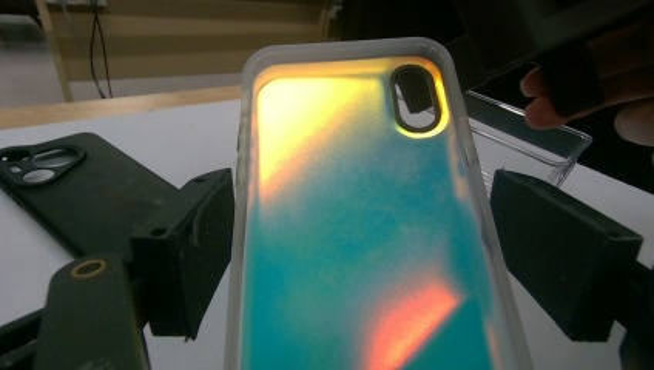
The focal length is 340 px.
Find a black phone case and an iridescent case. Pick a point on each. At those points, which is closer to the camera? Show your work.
Black phone case: pixel (85, 188), depth: about 23.1 cm
Iridescent case: pixel (369, 289), depth: about 7.9 cm
Depths: 7.9 < 23.1
Closer: iridescent case
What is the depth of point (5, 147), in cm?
27.2
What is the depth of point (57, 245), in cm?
20.0
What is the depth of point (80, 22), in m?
1.291
